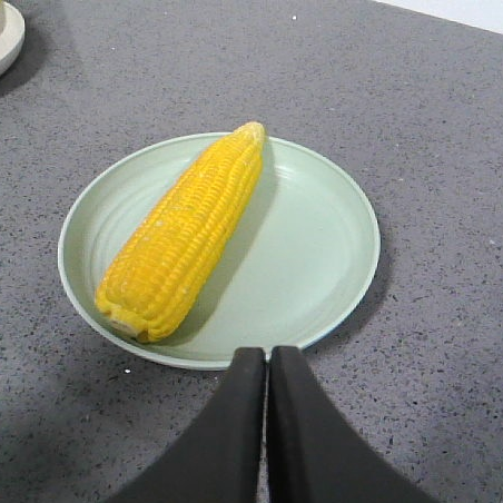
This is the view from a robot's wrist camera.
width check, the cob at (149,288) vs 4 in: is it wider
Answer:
no
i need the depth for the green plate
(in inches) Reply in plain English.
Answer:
I'd say 12.7 in.
